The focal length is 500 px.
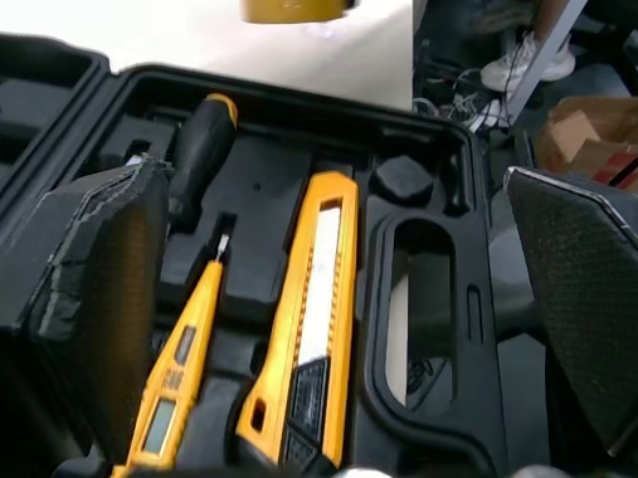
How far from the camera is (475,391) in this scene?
0.173 m

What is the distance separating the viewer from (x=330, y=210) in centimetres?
22.6

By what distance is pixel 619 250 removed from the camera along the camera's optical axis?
0.068 metres

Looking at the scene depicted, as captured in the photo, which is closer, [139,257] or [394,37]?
[139,257]

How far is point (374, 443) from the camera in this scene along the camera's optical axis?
0.166m

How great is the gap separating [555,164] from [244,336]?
3.489 feet

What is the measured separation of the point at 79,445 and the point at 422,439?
0.406 ft

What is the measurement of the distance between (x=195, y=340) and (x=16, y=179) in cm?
10.3

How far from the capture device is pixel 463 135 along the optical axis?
25.0 cm

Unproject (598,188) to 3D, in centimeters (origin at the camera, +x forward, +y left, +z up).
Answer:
(7.8, -4.4, 0.8)

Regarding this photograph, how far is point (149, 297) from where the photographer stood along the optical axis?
3.30 inches

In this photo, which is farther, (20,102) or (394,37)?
(394,37)

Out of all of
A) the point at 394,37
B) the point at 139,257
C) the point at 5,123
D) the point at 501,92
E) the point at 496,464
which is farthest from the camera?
the point at 501,92

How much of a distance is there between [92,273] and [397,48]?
37.0cm

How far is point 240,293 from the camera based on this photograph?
0.192 metres

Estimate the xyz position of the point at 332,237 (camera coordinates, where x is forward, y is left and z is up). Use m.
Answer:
(0.216, -0.006, 0.001)

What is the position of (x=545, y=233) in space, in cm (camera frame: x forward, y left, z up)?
(8.8, -4.0, 0.1)

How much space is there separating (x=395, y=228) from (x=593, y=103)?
3.672ft

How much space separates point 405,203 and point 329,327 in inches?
3.11

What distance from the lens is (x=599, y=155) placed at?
1.032m

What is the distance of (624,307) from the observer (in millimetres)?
67

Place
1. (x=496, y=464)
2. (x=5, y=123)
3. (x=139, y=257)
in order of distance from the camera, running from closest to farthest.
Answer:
(x=139, y=257) → (x=496, y=464) → (x=5, y=123)
